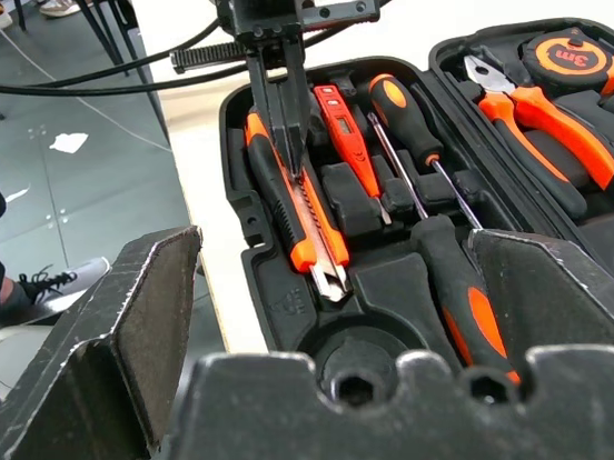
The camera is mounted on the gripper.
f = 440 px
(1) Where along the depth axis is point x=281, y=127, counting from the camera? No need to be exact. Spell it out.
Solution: Twenty-four centimetres
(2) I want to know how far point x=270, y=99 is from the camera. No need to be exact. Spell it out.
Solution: Twenty-four centimetres
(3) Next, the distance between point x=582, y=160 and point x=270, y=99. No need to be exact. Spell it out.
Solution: Eighteen centimetres
